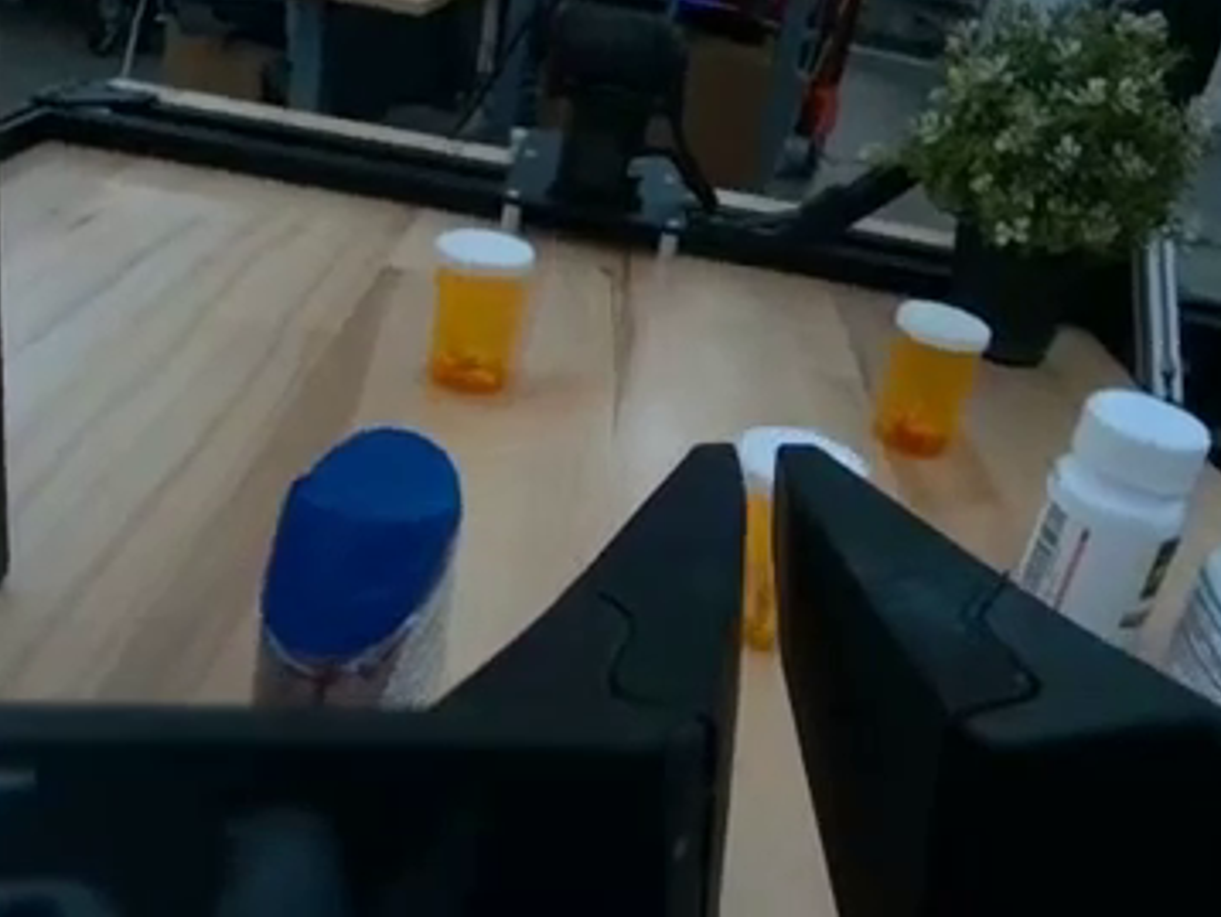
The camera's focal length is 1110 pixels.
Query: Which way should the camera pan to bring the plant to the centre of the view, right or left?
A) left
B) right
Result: B) right
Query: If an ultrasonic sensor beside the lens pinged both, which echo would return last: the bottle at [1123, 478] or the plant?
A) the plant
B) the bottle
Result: A) the plant
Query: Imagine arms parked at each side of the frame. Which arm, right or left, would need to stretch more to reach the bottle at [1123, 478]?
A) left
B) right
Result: A) left
